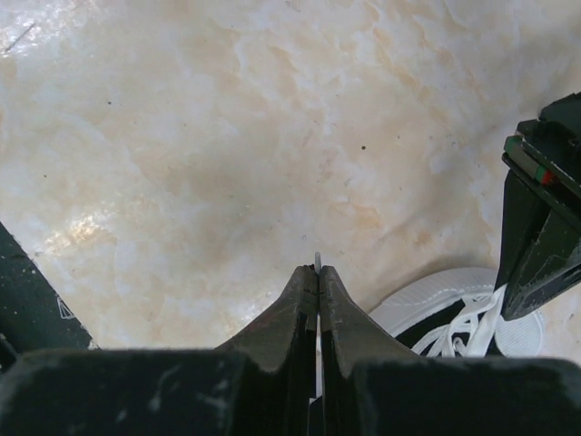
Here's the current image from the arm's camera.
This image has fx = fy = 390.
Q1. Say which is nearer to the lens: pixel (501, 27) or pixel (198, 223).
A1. Pixel (198, 223).

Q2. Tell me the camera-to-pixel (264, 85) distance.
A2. 0.243 m.

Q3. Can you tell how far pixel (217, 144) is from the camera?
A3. 0.240 m.

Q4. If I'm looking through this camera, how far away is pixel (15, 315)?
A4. 0.223 m.

